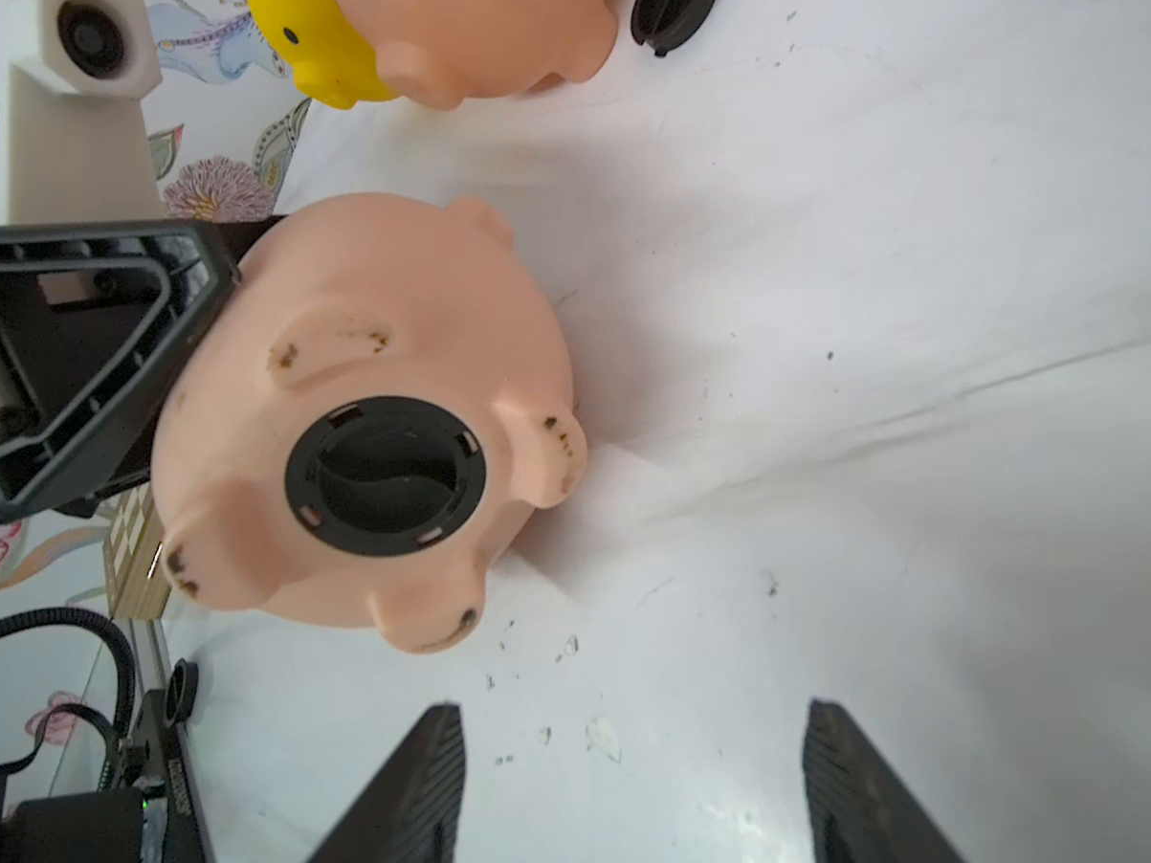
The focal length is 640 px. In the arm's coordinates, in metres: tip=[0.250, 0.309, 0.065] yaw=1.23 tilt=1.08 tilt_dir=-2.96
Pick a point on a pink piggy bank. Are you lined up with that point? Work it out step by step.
Pink piggy bank: pixel (371, 433)
Where the gripper would land if lowered vertically: (809, 730)
Offset right in the picture ≈ -0.061 m
Offset up in the picture ≈ 0.055 m
Picture right, in the arm's axes = (cos(yaw), sin(yaw)) = (cos(1.23), sin(1.23)) = (0.334, 0.942)
Picture up, in the arm's axes = (-sin(yaw), cos(yaw)) = (-0.942, 0.334)
Move = offset right · picture right + offset up · picture up = -0.061 · (0.334, 0.942) + 0.055 · (-0.942, 0.334) = (-0.072, -0.039) m
Goal = tip + move = (0.250, 0.309) + (-0.072, -0.039) = (0.178, 0.270) m
Distance to move = √((-0.072)² + (-0.039)²) = 0.082 m
Lined up (within 0.02 m)? 0.082 ≥ 0.02, so no
